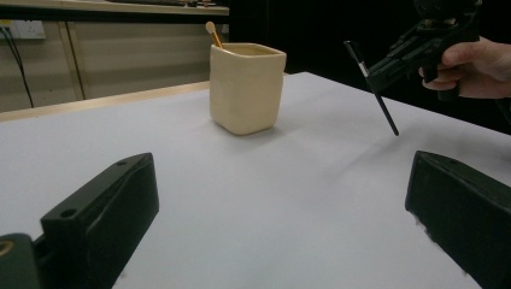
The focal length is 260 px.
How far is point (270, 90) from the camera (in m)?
0.349
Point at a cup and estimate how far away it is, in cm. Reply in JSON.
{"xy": [245, 87], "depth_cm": 32.5}
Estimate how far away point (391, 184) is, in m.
0.302
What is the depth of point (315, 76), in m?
0.696
